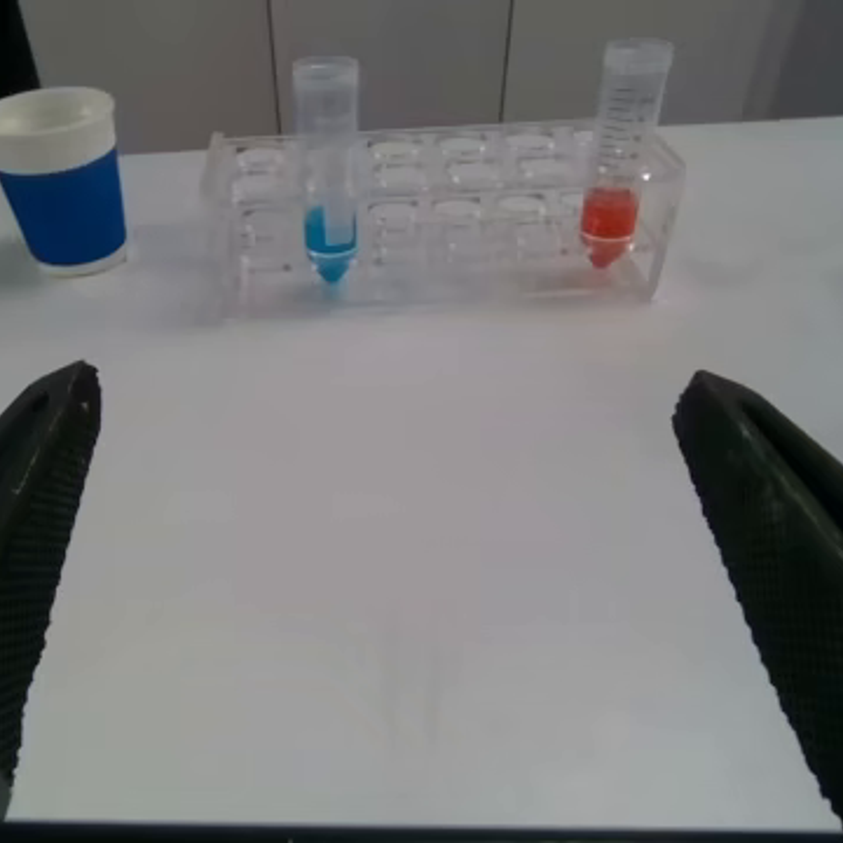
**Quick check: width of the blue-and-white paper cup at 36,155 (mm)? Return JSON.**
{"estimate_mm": 63}

